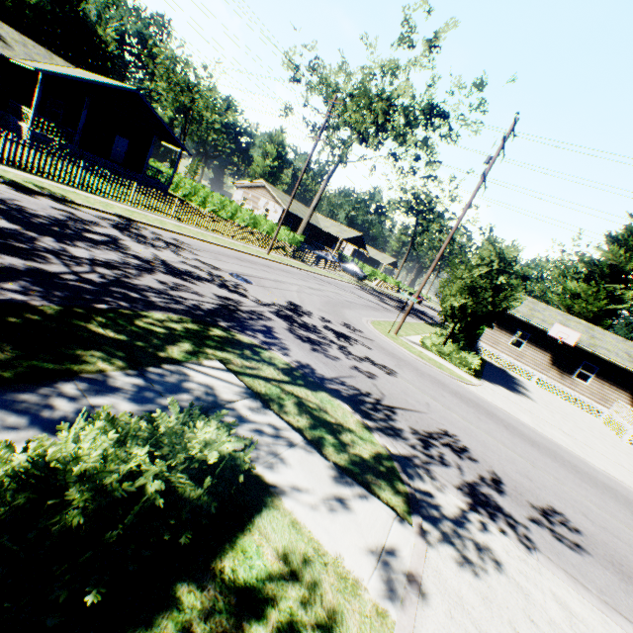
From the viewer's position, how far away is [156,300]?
296 inches

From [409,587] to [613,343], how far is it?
32199mm

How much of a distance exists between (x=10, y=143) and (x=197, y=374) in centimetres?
1487

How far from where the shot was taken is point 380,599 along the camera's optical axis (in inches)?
125

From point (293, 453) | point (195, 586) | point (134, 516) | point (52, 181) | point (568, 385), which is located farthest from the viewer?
point (568, 385)

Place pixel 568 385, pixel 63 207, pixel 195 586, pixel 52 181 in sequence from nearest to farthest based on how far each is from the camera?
pixel 195 586, pixel 63 207, pixel 52 181, pixel 568 385

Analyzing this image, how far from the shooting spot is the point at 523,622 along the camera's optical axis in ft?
12.3

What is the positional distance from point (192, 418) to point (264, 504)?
1.27m

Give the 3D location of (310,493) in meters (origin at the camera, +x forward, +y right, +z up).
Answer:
(4.03, -0.08, -2.25)

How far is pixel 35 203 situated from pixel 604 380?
35064 millimetres

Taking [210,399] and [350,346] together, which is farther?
[350,346]

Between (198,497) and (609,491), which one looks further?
(609,491)

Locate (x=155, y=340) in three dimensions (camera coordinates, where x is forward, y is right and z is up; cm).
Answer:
(568, -289, -44)

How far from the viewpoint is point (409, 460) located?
6.06 m

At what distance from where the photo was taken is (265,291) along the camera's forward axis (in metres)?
13.4

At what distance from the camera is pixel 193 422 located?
3.49m

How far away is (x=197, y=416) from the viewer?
3.43m

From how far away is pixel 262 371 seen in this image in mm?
6469

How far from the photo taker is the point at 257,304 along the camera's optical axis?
11.1 metres

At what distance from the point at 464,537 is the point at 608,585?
118 inches

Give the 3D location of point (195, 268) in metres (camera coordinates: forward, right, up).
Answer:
(11.67, -4.47, 1.77)

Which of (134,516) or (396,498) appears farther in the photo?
(396,498)

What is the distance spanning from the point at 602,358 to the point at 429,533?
2839cm
